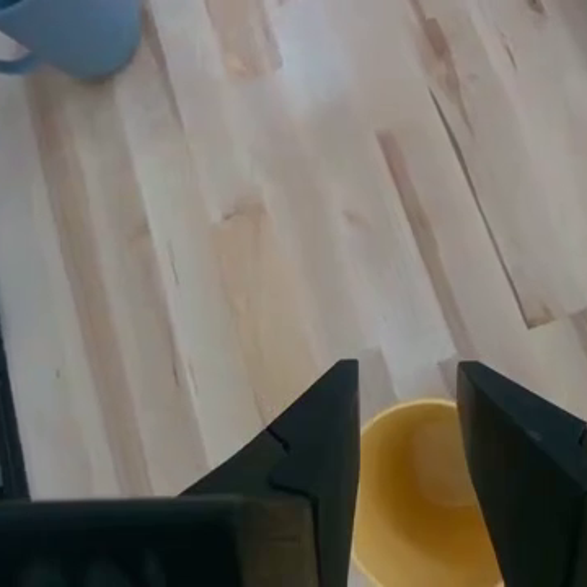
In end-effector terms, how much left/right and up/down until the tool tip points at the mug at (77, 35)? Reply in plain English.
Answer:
To aim the arm at the mug at (77, 35), jog it 0.217 metres to the left and 0.095 metres up.
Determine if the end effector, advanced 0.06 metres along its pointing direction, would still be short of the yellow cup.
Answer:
Yep.
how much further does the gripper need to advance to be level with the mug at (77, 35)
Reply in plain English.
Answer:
Depth-wise, along the approach, the mug at (77, 35) lies in front of the fingers by 0.310 metres.
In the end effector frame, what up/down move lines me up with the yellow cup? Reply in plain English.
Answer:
In the gripper frame, the vertical correction needed to align with the yellow cup is 0.172 metres down.
